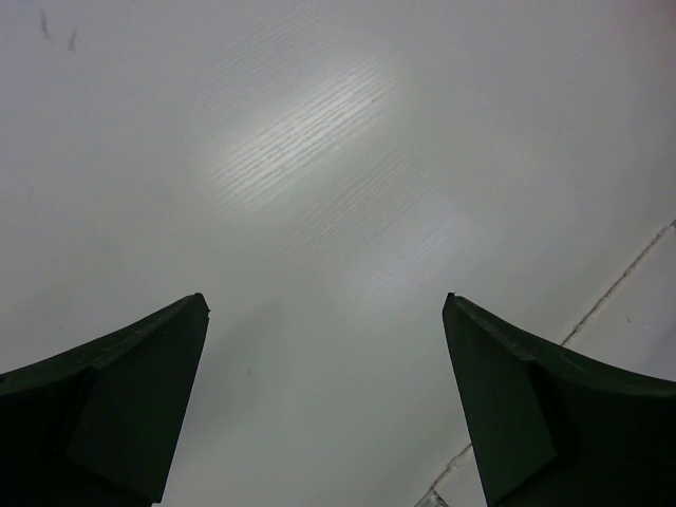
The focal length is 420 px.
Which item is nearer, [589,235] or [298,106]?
[298,106]

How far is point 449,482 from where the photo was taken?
1.281ft

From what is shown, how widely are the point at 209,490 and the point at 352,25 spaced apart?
0.387m

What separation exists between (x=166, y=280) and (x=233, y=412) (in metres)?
0.115

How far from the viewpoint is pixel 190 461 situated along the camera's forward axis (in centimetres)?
31.2

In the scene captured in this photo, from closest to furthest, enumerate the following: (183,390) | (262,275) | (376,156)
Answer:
(183,390) < (262,275) < (376,156)

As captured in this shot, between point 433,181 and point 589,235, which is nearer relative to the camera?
point 433,181

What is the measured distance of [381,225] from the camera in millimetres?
356

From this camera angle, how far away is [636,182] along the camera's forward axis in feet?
1.521

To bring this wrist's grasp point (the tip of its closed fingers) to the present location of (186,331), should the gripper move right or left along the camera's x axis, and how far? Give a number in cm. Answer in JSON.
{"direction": "left", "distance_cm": 4.3}

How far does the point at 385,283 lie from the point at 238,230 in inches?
5.19

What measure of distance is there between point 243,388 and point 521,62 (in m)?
0.391

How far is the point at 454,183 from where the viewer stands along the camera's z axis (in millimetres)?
379

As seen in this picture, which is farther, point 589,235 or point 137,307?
point 589,235

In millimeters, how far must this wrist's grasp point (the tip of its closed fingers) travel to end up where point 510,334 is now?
67

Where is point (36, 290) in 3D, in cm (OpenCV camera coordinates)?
(-20.2, 2.4, 27.1)

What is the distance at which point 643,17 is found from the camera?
45.3 cm

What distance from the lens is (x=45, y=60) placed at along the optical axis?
26.6 cm

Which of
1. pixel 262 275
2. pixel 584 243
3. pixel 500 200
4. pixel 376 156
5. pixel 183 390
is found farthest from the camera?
pixel 584 243

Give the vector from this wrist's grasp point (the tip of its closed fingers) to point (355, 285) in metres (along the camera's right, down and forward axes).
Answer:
(0.018, 0.008, 0.201)

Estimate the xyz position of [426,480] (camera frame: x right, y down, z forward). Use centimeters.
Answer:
(7.9, 21.2, 38.6)

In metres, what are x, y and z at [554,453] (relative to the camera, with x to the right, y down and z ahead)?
(0.038, 0.036, 0.074)

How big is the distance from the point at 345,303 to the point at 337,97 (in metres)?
0.169

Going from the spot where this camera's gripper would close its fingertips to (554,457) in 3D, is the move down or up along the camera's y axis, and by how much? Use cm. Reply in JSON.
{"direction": "down", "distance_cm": 1.8}

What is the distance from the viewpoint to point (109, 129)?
281mm

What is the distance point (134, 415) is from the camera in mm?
99

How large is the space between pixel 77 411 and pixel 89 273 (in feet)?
0.781
